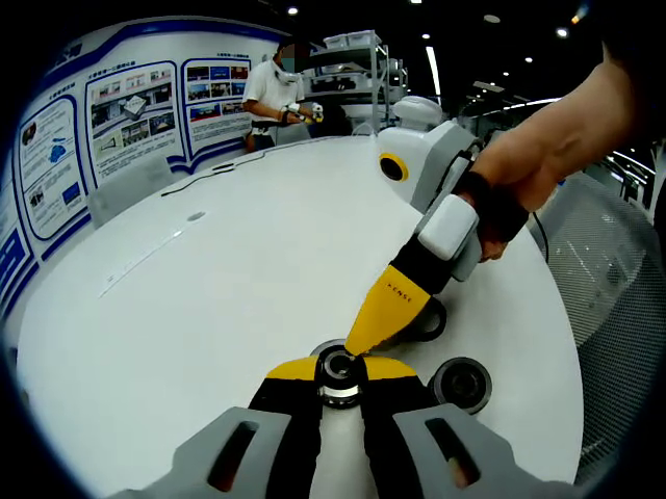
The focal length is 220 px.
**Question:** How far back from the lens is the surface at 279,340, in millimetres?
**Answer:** about 153 mm

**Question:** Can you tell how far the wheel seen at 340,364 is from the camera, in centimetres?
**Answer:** about 11.8 cm

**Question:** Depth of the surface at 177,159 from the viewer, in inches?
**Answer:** about 61.2 in

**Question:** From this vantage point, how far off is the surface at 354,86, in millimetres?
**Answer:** about 1896 mm

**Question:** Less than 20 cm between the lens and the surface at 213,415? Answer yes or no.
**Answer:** yes

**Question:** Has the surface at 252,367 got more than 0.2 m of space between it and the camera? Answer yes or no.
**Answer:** no

